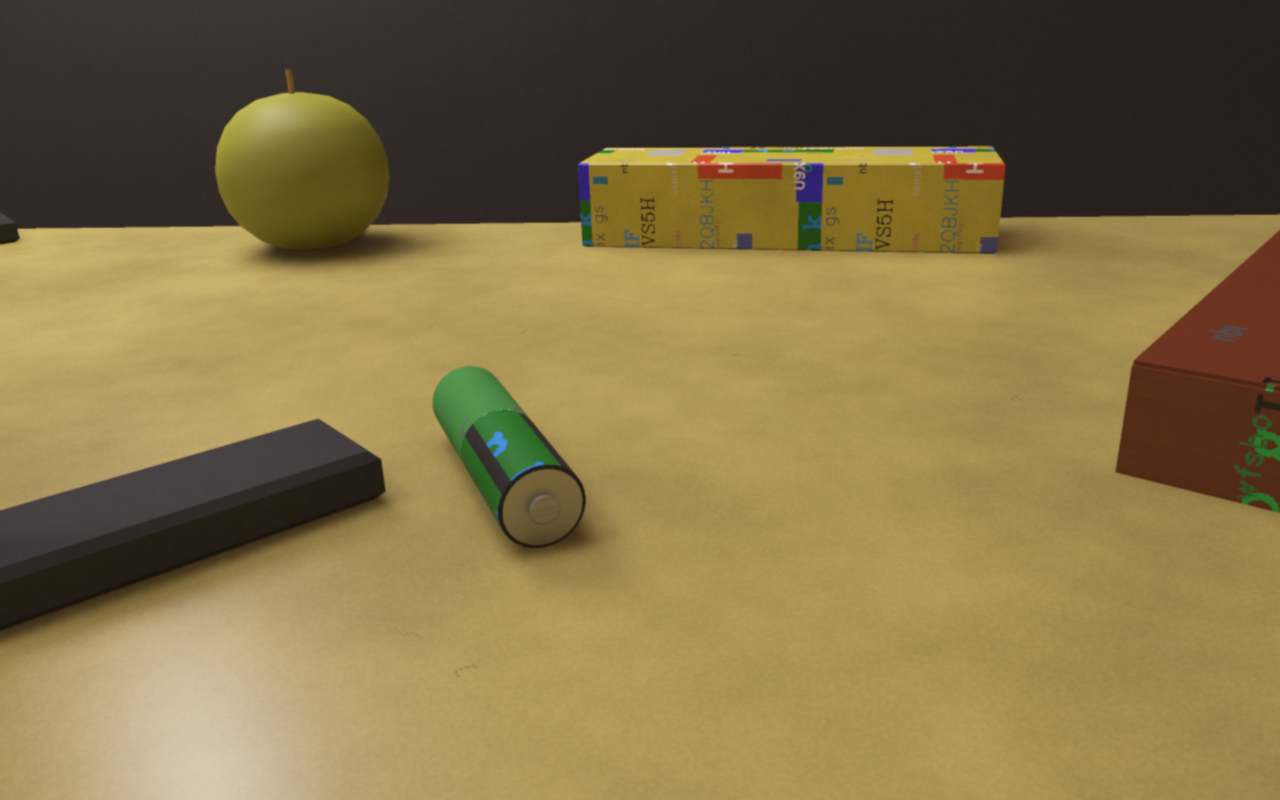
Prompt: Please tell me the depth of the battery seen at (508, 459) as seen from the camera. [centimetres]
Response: About 20.3 cm.

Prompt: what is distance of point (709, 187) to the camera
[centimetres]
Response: About 43.0 cm.

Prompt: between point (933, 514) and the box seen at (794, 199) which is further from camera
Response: The box seen at (794, 199).

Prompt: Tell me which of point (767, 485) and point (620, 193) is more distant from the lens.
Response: Point (620, 193).

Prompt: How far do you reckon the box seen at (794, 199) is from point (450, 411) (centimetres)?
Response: About 23.4 cm.

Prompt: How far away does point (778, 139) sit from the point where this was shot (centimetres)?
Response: About 65.7 cm.

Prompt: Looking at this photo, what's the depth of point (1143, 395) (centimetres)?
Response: About 21.7 cm.

